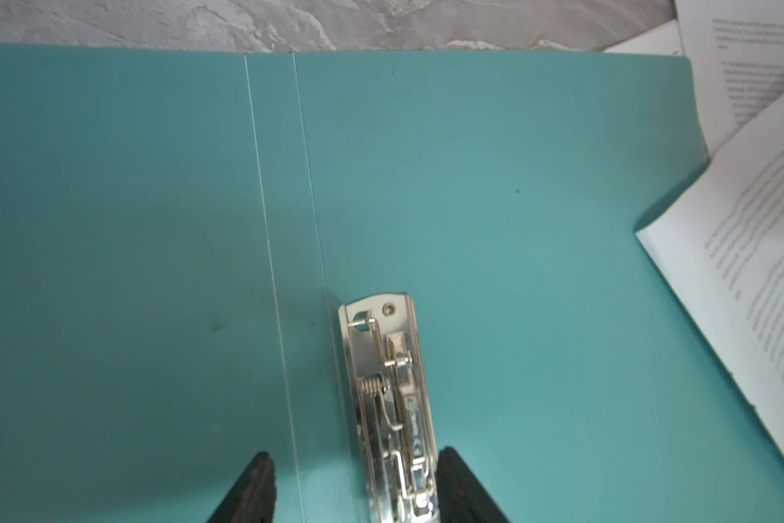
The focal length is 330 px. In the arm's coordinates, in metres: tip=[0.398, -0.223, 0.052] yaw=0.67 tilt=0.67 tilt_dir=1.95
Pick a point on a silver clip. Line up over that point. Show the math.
Silver clip: pixel (385, 384)
Where the gripper would land: (331, 437)
Offset right in the image ≈ 0.015 m
Offset up in the image ≈ 0.020 m
Image right, in the arm's axes = (cos(yaw), sin(yaw)) = (cos(0.67), sin(0.67)) = (0.784, 0.621)
Image up, in the arm's axes = (-sin(yaw), cos(yaw)) = (-0.621, 0.784)
Move = offset right × image right + offset up × image up = 0.015 × (0.784, 0.621) + 0.020 × (-0.621, 0.784) = (-0.001, 0.025) m
New position = tip + move = (0.398, -0.223) + (-0.001, 0.025) = (0.397, -0.198) m
Length of the move = √((-0.001)² + 0.025²) = 0.025 m
Lined up already (within 0.02 m)? 0.025 ≥ 0.02, so no
